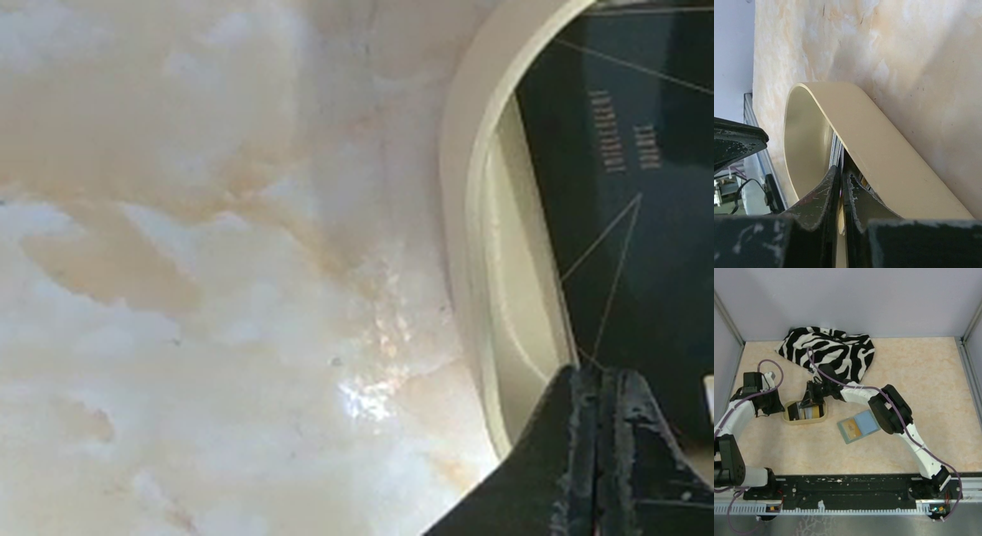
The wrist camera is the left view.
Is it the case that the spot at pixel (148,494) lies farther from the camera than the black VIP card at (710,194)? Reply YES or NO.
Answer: YES.
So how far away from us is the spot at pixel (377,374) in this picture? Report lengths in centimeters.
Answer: Estimated at 21.2 cm.
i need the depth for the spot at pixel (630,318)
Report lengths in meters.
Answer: Close to 0.191 m.
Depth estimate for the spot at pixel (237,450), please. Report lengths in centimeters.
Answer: About 21.5 cm.
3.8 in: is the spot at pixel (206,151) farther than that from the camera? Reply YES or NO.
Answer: YES.
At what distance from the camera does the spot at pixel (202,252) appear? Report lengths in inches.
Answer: The spot at pixel (202,252) sits about 7.9 in away.
